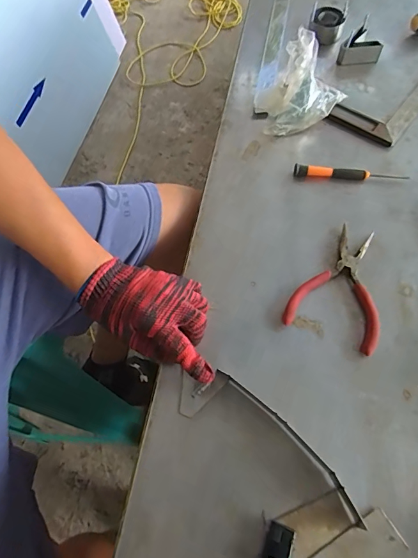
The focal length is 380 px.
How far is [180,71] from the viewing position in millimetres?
1734

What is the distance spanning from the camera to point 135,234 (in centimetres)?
49.9

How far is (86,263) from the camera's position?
0.403 m

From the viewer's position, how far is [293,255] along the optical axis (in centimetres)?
46.4

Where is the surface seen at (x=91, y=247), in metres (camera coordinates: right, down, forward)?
(-0.127, -0.033, 0.415)

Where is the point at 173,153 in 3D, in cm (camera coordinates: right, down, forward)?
(-14.2, -49.9, 153.5)

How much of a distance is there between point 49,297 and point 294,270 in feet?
0.969

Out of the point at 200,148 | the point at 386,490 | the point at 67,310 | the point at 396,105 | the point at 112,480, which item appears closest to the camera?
the point at 386,490

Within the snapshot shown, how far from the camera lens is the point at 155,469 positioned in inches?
14.66

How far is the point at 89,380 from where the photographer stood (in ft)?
2.151

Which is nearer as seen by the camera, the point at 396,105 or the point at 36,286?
the point at 36,286

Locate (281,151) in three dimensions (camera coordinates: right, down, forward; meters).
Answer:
(0.103, -0.181, 0.545)

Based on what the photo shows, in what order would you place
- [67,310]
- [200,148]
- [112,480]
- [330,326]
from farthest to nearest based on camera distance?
[200,148], [112,480], [67,310], [330,326]

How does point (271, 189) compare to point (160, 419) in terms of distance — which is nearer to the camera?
point (160, 419)

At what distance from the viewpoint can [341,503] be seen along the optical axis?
353 millimetres

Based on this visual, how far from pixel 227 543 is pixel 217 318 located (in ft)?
0.700

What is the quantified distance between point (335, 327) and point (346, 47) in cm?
43.8

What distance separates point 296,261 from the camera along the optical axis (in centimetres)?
45.9

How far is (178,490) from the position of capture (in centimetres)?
36.4

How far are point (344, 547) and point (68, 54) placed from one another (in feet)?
6.495

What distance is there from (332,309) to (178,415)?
205mm

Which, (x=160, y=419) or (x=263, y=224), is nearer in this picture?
(x=160, y=419)

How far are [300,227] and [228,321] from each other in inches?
6.00
